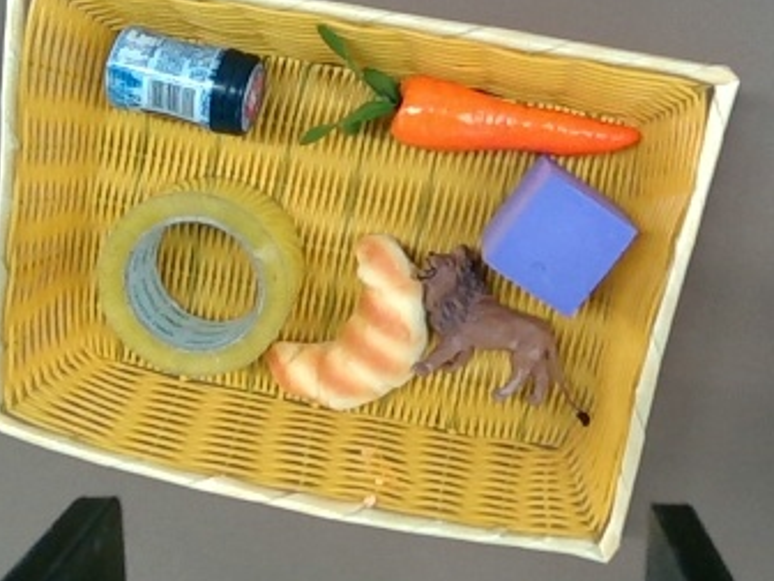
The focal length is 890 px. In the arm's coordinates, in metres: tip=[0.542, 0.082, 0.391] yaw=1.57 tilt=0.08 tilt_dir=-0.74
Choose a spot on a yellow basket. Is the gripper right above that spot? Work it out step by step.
Yellow basket: at (378, 24)
Spot straight below the gripper: (463, 186)
Error right in the image ≈ -0.041 m
Error up in the image ≈ 0.096 m
Image right, in the arm's axes = (cos(yaw), sin(yaw)) = (cos(1.57), sin(1.57)) = (0.001, 1.000)
Image up, in the arm's axes = (-sin(yaw), cos(yaw)) = (-1.000, 0.001)
Move = error right × image right + error up × image up = -0.041 × (0.001, 1.000) + 0.096 × (-1.000, 0.001) = (-0.096, -0.041) m
Target = tip + move = (0.542, 0.082) + (-0.096, -0.041) = (0.446, 0.041) m
Distance to move = √((-0.096)² + (-0.041)²) = 0.104 m
Lined up (within 0.02 m)? 0.104 ≥ 0.02, so no
